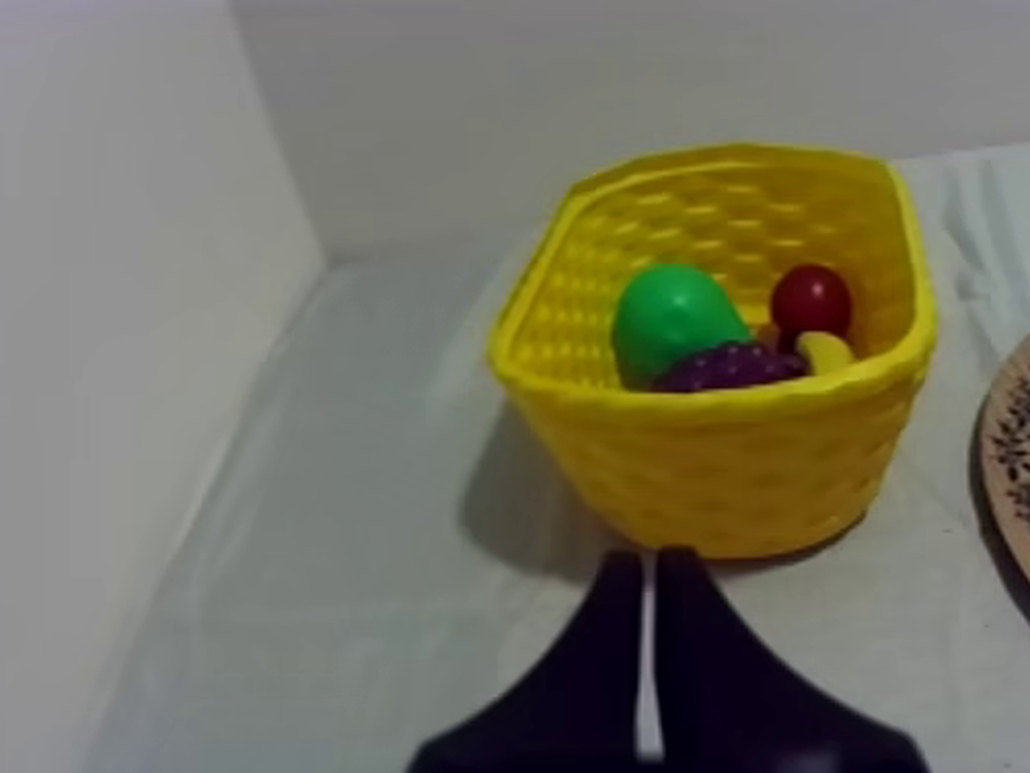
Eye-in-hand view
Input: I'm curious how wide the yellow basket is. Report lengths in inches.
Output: 7.2
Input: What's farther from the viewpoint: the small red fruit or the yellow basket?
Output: small red fruit
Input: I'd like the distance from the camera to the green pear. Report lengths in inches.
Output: 15.5
